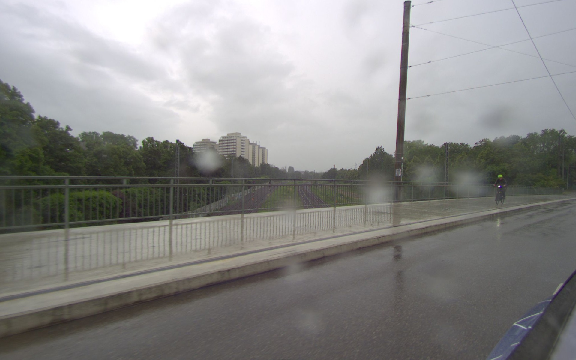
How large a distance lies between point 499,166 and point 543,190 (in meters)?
22.6

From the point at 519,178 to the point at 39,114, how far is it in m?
84.2

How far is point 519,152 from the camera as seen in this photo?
68.8m

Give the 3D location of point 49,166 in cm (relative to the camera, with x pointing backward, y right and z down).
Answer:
(-3891, -3064, -130)

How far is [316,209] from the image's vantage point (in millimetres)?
11749

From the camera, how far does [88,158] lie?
171ft

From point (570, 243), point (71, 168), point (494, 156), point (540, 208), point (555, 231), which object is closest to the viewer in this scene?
point (570, 243)

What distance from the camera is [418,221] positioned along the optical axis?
9217mm

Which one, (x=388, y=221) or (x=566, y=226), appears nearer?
(x=388, y=221)

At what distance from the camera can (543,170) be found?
6096 cm

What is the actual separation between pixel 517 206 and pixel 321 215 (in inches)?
506

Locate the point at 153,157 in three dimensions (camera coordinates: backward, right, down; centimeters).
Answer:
(-7266, -3179, -434)

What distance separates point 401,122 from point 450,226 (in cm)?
899

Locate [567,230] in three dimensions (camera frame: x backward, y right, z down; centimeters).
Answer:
(-917, 873, 161)

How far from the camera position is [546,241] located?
7.44 meters

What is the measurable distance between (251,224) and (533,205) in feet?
60.9

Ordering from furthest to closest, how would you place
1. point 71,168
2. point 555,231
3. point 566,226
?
point 71,168 → point 566,226 → point 555,231

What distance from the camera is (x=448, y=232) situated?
8.68 meters

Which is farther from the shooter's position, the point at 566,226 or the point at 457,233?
the point at 566,226

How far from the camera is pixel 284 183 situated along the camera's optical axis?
11.2m

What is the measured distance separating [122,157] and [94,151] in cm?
1107

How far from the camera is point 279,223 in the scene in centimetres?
832

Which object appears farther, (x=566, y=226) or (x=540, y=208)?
(x=540, y=208)
